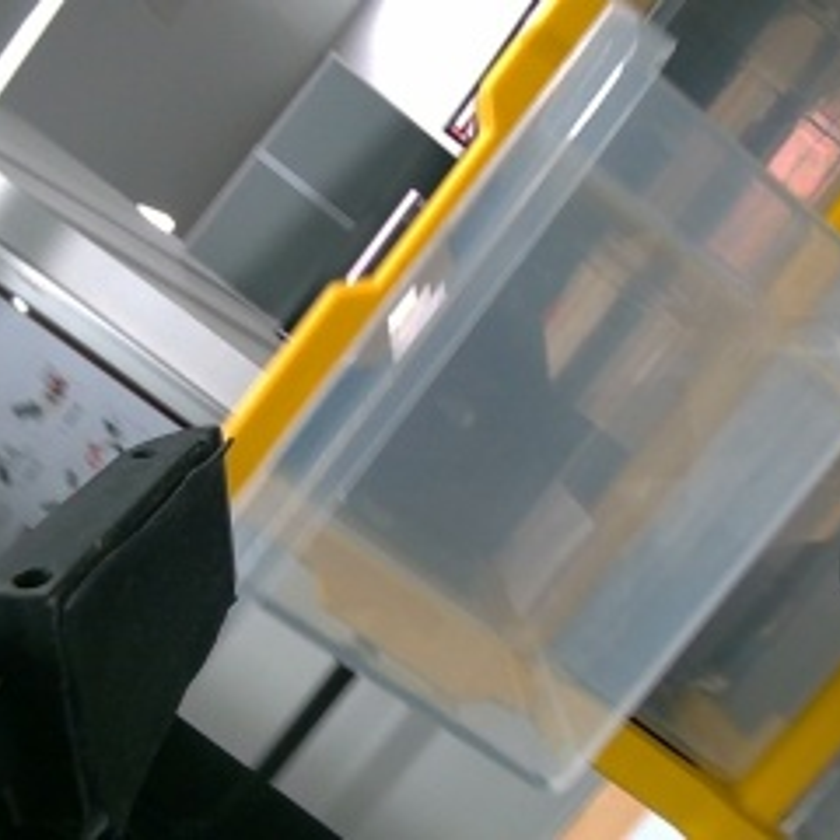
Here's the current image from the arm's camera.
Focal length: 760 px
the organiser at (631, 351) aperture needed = 7.9 cm.
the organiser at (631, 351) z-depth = 13.6 cm.
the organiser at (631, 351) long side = 11.3 cm.
